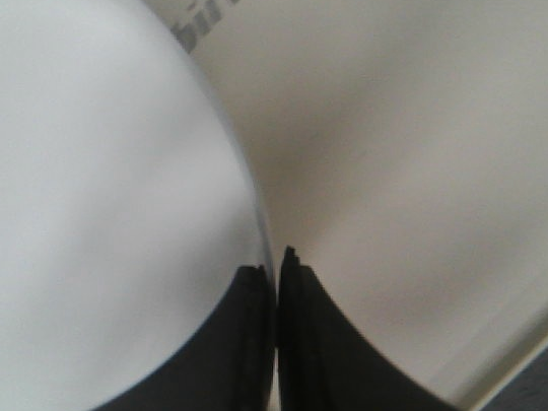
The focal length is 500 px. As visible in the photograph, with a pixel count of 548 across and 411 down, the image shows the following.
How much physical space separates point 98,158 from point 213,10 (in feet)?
0.402

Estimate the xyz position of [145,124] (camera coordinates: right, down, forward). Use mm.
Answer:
(-38, -24, 147)

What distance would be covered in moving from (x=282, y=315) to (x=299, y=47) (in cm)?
16.3

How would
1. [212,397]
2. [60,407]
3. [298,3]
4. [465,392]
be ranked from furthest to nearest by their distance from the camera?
[298,3] → [465,392] → [60,407] → [212,397]

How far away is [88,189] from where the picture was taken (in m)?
0.156

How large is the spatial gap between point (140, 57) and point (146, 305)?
2.98 inches

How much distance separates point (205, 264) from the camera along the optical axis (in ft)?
0.497

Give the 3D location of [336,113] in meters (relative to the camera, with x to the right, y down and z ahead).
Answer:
(0.029, -0.043, 0.232)

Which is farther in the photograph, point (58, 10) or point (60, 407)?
point (60, 407)

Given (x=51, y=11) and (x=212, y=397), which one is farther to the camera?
(x=51, y=11)

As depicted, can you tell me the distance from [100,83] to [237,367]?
0.344 feet

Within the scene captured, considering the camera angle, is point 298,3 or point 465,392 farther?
point 298,3

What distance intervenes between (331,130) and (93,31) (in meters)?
0.120

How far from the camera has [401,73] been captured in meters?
0.227

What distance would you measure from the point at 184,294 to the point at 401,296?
106mm

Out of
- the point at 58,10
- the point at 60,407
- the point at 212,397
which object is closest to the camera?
the point at 212,397

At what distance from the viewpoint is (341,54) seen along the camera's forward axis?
232 mm

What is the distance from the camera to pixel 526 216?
211mm

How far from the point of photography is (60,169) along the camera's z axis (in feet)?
0.515

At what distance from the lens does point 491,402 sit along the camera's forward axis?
216mm

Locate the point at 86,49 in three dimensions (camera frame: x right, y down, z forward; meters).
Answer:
(-0.054, -0.045, 0.144)

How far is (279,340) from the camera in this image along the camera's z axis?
0.351 feet

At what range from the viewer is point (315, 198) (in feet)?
0.759
